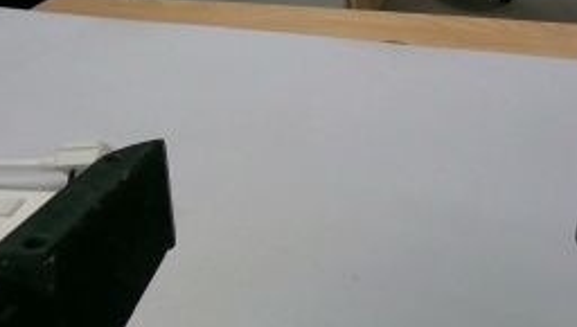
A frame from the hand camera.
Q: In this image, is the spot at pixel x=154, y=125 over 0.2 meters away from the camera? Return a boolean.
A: true
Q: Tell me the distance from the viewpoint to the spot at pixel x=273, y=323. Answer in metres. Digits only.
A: 0.253
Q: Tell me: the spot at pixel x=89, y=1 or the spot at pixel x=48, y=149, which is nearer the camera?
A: spot at pixel x=48, y=149
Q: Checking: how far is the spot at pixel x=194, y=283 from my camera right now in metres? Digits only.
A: 0.282
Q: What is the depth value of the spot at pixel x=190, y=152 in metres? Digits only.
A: 0.369
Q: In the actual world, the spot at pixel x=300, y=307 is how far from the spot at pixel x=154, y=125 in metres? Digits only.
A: 0.214
